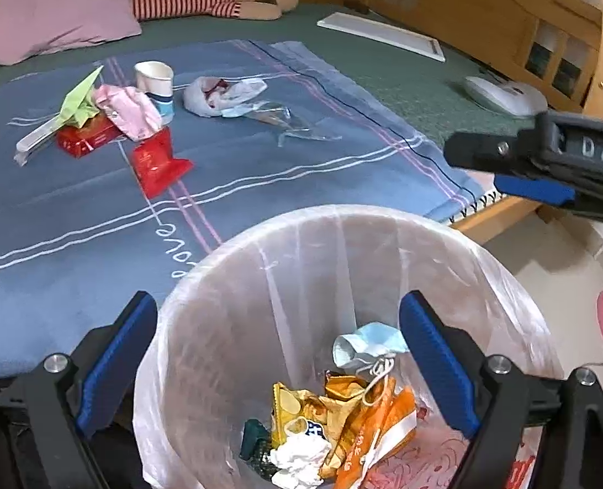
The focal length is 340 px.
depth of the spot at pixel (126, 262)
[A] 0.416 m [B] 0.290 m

[B]

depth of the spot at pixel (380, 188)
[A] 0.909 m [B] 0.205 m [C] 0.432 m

[C]

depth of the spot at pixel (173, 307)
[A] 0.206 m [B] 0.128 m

[A]

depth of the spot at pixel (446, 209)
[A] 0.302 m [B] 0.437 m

[B]

